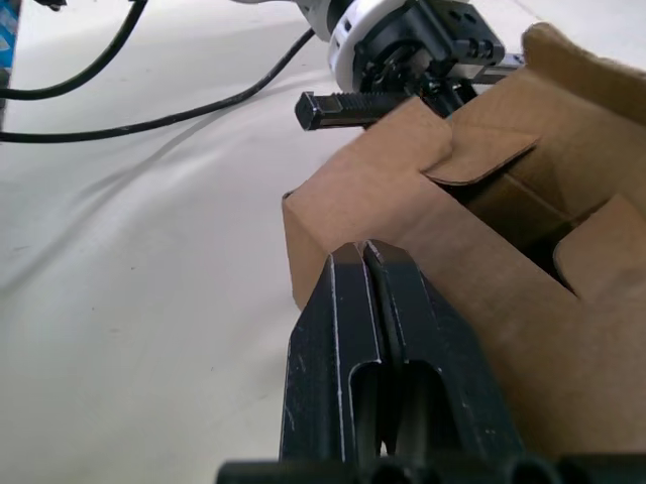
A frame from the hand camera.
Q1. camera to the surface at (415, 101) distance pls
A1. The camera is 12.3 cm from the surface at (415, 101).

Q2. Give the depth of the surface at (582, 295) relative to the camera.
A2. Roughly 8.3 cm.

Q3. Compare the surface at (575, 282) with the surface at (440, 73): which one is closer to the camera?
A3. The surface at (575, 282) is closest.

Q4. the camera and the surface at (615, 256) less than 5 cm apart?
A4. No.

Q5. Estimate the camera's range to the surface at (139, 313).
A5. The depth is 15.9 cm.

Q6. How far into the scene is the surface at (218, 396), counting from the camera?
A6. That's 13.9 cm.

